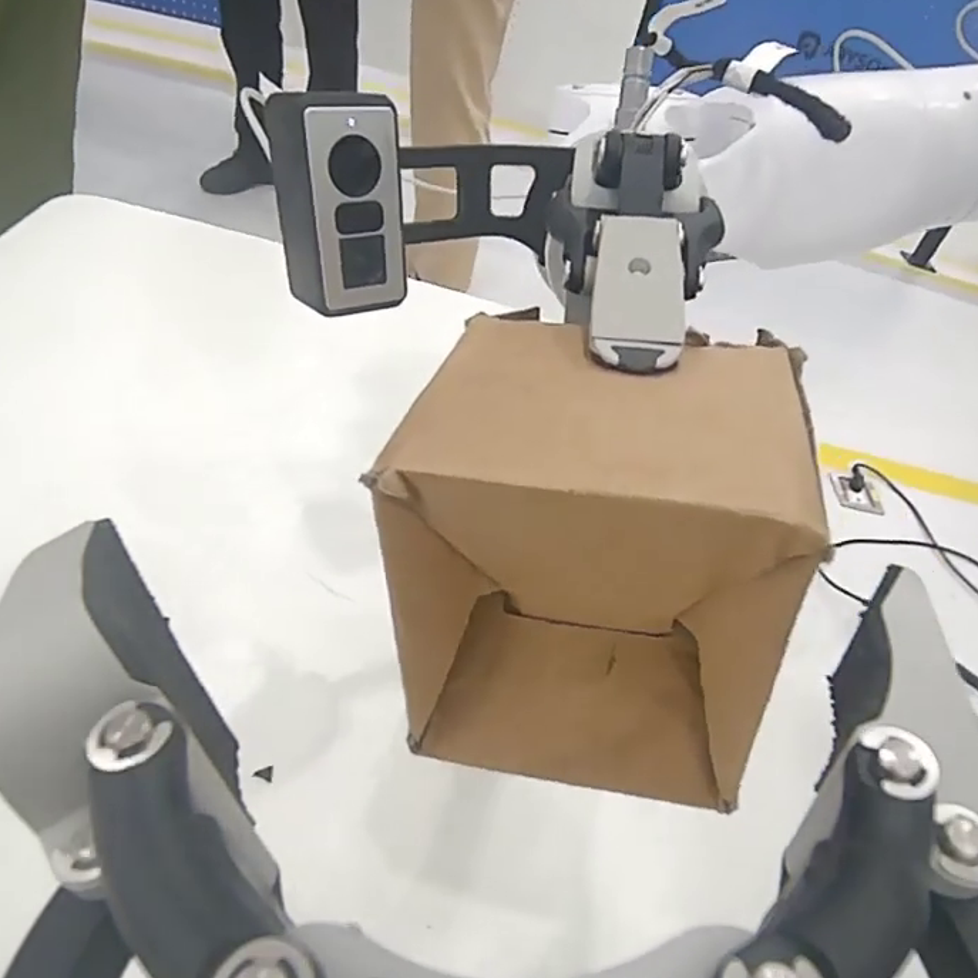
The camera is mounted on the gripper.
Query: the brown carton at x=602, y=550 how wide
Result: 75 mm
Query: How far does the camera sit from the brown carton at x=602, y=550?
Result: 125 mm
